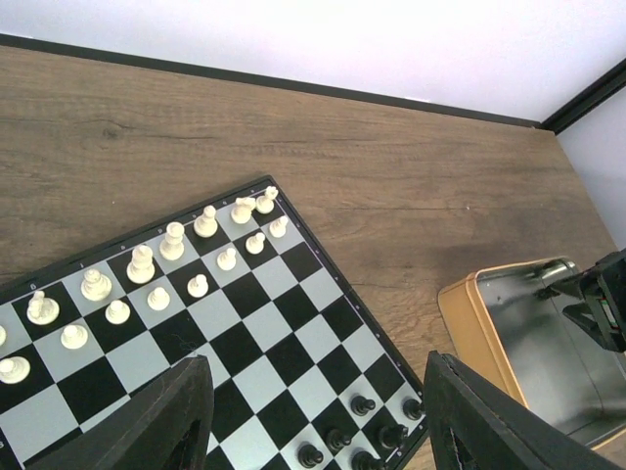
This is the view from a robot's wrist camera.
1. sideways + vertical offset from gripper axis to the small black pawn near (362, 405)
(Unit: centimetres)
The sideways and vertical offset from the gripper's axis to the small black pawn near (362, 405) is 3.6 centimetres right and 18.1 centimetres down.
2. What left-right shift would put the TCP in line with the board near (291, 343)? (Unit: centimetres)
Roughly 2.2 centimetres left for the board near (291, 343).
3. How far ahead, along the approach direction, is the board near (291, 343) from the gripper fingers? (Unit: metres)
The board near (291, 343) is 0.183 metres ahead.
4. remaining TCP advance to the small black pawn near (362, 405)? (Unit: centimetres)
15.1 centimetres in the pointing direction.
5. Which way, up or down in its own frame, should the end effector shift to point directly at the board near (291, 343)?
In gripper coordinates, pointing straight at the board near (291, 343) requires the gripper to move down.
